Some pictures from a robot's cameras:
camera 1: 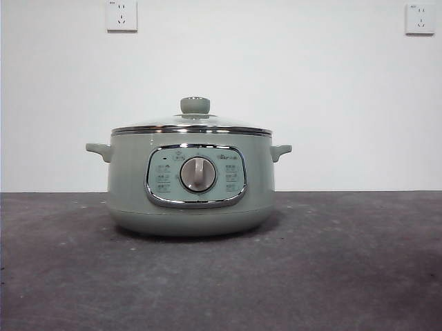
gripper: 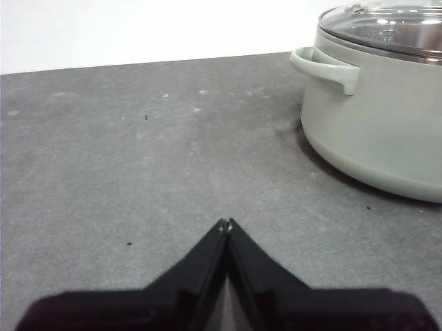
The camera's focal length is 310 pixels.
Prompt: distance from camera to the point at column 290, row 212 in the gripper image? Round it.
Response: Roughly 29 cm.

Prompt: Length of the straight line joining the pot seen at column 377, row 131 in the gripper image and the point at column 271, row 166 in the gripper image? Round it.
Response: approx 12 cm

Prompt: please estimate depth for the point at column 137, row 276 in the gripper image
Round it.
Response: The depth is 24 cm.

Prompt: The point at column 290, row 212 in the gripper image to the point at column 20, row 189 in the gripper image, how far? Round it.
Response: The distance is about 28 cm.

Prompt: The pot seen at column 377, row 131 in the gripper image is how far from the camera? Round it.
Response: 26 cm, roughly.

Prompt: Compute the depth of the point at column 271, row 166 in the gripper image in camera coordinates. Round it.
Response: 35 cm or so.

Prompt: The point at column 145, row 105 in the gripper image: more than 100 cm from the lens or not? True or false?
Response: False

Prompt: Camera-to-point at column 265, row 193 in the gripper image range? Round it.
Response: Estimated at 32 cm.

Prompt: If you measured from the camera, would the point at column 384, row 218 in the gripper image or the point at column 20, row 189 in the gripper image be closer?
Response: It looks like the point at column 384, row 218 in the gripper image is nearer.

